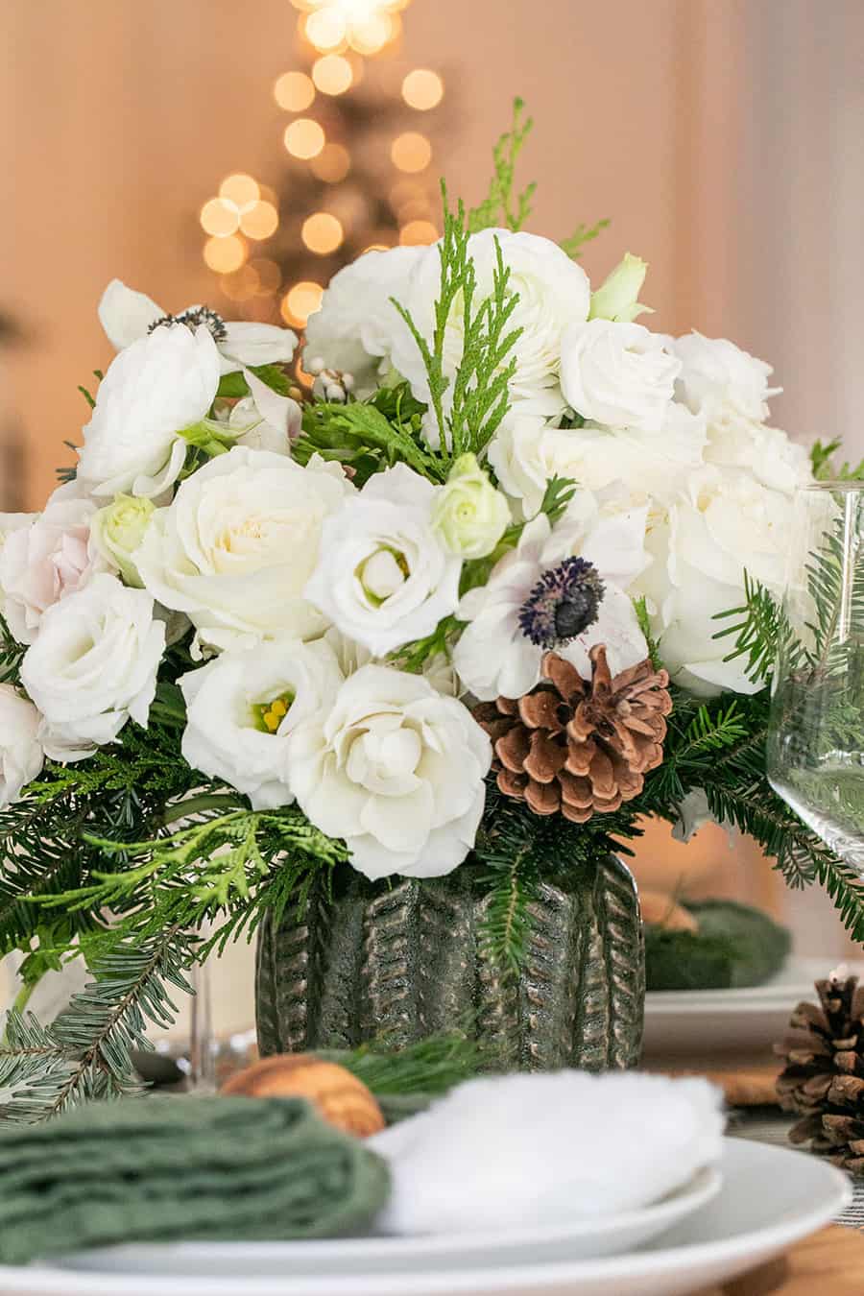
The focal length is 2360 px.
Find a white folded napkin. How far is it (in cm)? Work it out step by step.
Location: (547, 1148)
Edges: (394, 1177), (723, 1120)
Size in the image = √((723 − 394)² + (1177 − 1120)²) = 334 px
Physical size ≈ 8.4 cm
Depth = focal length × physical size / size in the image = 2360 × 8.4 / 334 = 59.4 cm
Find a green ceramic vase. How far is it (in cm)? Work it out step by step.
Location: (455, 976)
Edges: (260, 969), (641, 969)
Size in the image = 641 − 260 = 381 px
Physical size ≈ 13.1 cm
Depth = focal length × physical size / size in the image = 2360 × 13.1 / 381 = 81.1 cm
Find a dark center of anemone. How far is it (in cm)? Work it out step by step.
Location: (563, 603)
Edges: (530, 639), (593, 565)
Size in the image = √((593 − 530)² + (639 − 565)²) = 97 px
Physical size ≈ 3.1 cm
Depth = focal length × physical size / size in the image = 2360 × 3.1 / 97 = 75.4 cm
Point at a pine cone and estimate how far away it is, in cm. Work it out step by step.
Location: (581, 737)
Edges: (497, 771), (671, 699)
Size in the image = √((671 − 497)² + (771 − 699)²) = 188 px
Physical size ≈ 6.2 cm
Depth = focal length × physical size / size in the image = 2360 × 6.2 / 188 = 77.8 cm
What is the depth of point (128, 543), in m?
0.800
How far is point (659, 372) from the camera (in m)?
0.820
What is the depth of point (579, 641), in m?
0.772
